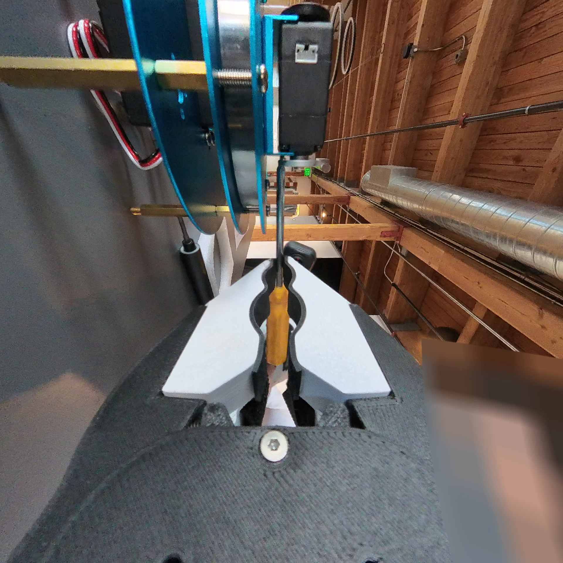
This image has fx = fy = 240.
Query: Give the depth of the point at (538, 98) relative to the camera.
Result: 1.947 m.
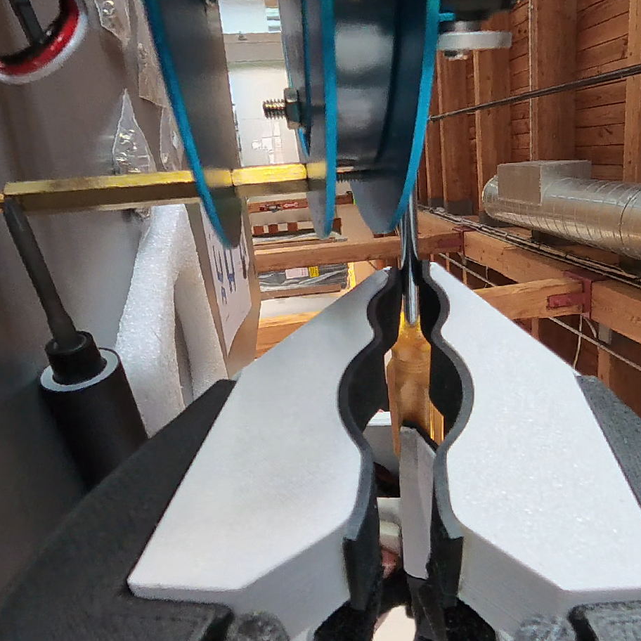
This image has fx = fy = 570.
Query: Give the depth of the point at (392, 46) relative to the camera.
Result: 0.078 m.
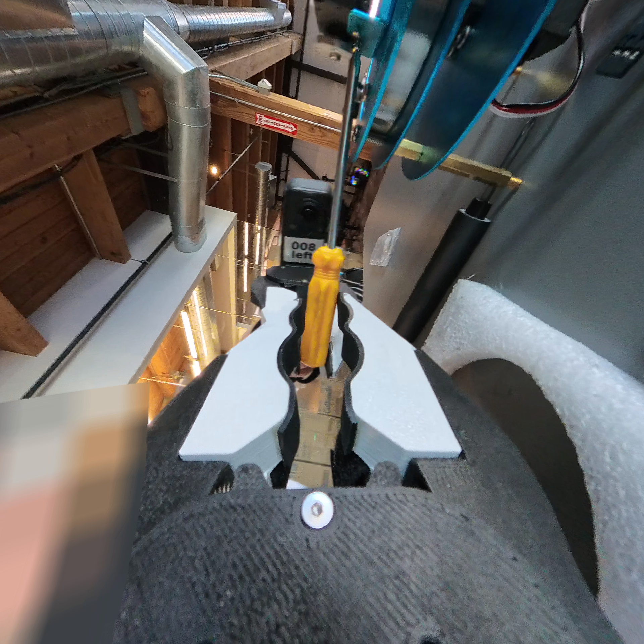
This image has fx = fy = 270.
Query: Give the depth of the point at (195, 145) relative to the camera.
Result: 2.445 m.
